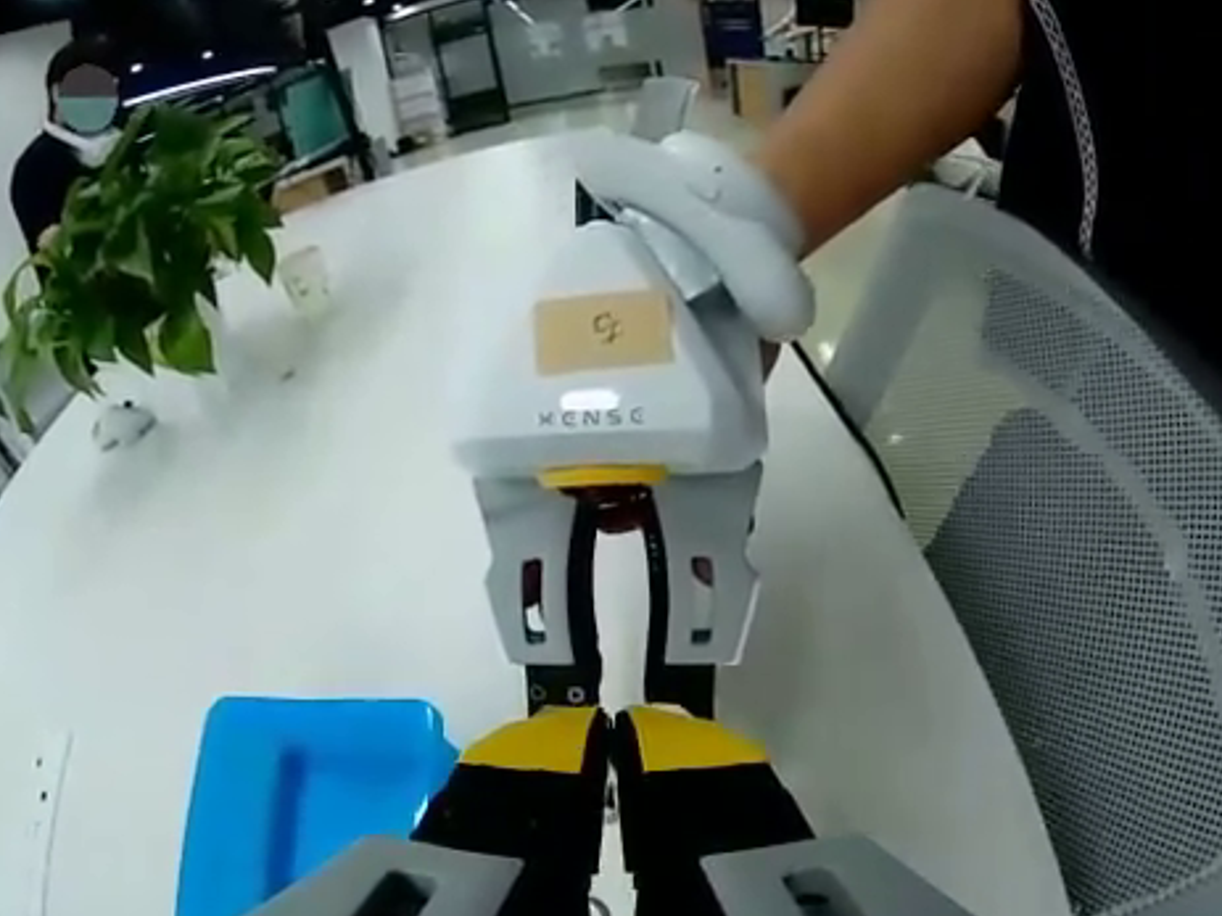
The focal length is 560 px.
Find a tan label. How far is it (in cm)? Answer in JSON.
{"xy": [624, 328], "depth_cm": 10.0}
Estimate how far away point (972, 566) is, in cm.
26.5
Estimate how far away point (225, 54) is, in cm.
316.6
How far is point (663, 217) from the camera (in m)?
0.102
